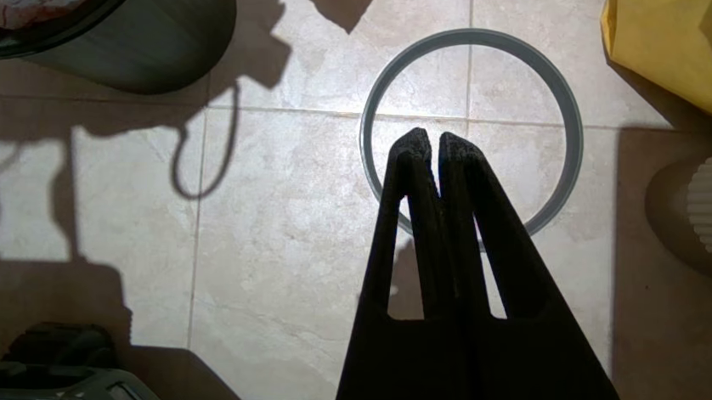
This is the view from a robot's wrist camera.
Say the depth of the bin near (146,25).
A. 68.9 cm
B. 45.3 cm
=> B
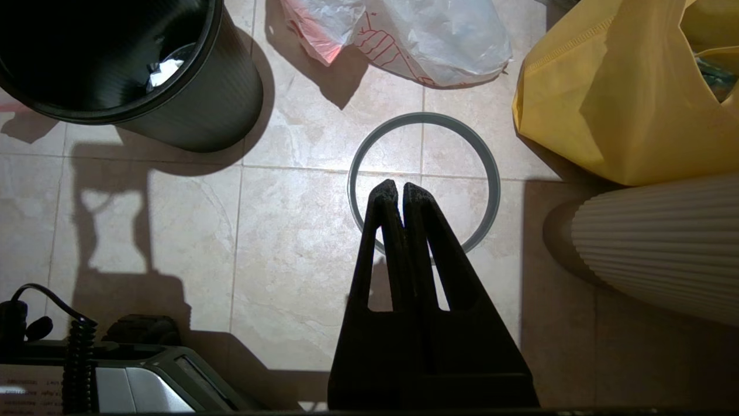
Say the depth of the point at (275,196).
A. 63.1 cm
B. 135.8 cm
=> A
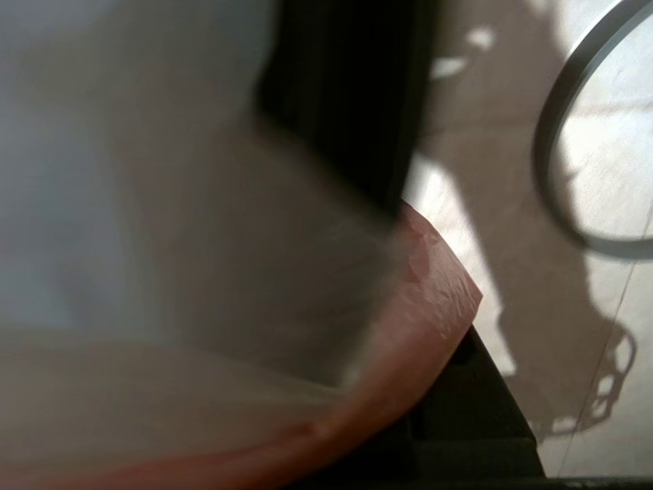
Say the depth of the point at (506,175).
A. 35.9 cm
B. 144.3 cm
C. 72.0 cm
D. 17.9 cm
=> A
